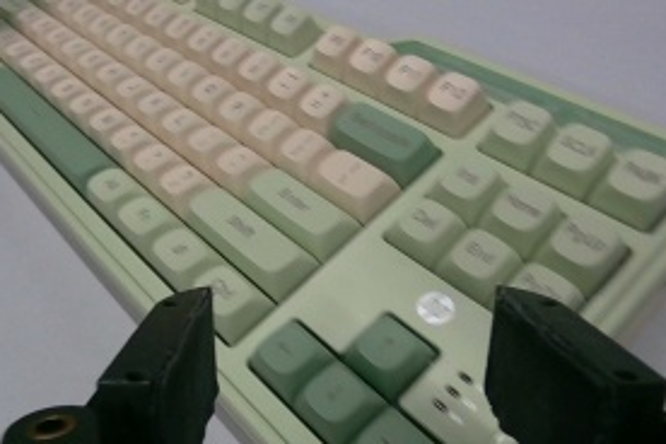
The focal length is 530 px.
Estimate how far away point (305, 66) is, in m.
0.215
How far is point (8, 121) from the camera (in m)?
0.240
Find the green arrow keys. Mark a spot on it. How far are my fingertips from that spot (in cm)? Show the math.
Where the fingertips would meet: pixel (347, 319), depth ≈ 11.2 cm
Green arrow keys: pixel (343, 394), depth ≈ 13.1 cm
Ahead = object depth − fingertip depth = 13.1 − 11.2 = 1.9 cm
Right of the fingertips ≈ 0.1 cm
Down from the fingertips ≈ 2.0 cm
Straight-line distance = √(ahead² + right² + down²) = √(1.9² + 0.1² + 2.0²) = 2.8 cm
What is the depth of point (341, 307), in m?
0.152
